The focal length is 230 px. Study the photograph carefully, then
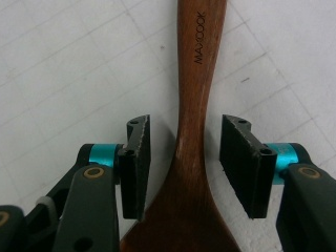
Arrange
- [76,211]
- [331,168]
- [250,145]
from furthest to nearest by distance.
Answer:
[331,168] → [250,145] → [76,211]

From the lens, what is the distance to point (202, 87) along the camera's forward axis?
0.09 m

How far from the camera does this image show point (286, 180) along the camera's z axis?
6.6 centimetres

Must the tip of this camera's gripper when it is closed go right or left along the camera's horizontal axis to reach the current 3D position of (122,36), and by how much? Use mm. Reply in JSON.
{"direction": "left", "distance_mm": 30}

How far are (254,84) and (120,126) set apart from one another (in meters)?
0.07

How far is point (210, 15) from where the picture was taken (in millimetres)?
90

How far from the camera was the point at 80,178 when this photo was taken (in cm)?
5.9

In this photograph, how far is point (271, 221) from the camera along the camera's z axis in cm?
10.2

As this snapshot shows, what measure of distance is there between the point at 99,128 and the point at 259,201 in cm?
7.7

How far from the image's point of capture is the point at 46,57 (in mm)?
117

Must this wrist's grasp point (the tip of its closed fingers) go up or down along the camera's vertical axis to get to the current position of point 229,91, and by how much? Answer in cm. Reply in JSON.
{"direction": "up", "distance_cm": 2.5}

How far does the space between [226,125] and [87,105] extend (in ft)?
0.22

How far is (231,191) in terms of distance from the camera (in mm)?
105

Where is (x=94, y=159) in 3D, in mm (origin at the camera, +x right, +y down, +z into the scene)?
(-22, 10, 69)

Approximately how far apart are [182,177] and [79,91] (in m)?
0.07

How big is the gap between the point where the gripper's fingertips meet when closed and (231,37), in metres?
0.06

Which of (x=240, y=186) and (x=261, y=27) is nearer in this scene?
(x=240, y=186)

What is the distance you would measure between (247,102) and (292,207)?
0.06 m

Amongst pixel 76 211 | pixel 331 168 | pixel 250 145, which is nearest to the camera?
pixel 76 211

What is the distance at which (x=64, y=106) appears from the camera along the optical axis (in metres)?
0.11

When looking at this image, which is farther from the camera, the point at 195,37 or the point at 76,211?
the point at 195,37

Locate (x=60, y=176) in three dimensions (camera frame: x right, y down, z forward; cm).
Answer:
(-5.2, 2.5, 10.9)

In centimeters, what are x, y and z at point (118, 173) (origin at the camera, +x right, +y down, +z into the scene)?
(-1.5, 1.5, 6.9)

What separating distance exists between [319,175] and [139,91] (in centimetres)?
8.0

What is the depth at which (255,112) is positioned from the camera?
108 millimetres

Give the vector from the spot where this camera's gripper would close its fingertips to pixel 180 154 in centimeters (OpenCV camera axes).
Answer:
(-0.1, 0.3, -2.5)

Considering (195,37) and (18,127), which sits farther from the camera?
(18,127)
